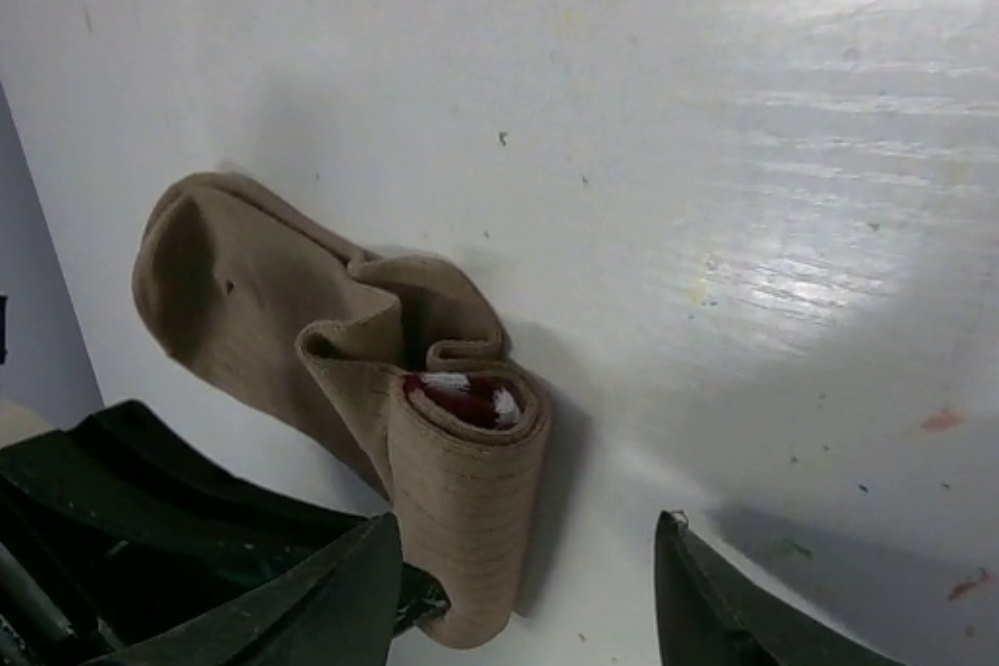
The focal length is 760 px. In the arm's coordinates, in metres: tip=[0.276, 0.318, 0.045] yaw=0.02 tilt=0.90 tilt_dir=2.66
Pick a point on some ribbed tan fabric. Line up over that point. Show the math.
Ribbed tan fabric: pixel (259, 311)
Going straight down, the gripper lands at: (635, 481)
Gap right in the image ≈ -0.150 m
Gap up in the image ≈ 0.007 m
Image right, in the arm's axes = (cos(yaw), sin(yaw)) = (cos(0.02), sin(0.02)) = (1.000, 0.020)
Image up, in the arm's axes = (-sin(yaw), cos(yaw)) = (-0.020, 1.000)
Move = gap right * image right + gap up * image up = -0.150 * (1.000, 0.020) + 0.007 * (-0.020, 1.000) = (-0.150, 0.004) m
Target = tip + move = (0.276, 0.318) + (-0.150, 0.004) = (0.126, 0.322) m
Length of the move = sqrt((-0.150)^2 + 0.004^2) = 0.150 m
Lined up to begin with (within 0.02 m)? 0.150 >= 0.02, so no
